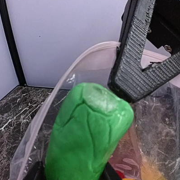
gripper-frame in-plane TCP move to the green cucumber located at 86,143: 0.4cm to the right / 4.3cm up.
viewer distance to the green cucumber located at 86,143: 5.7cm.
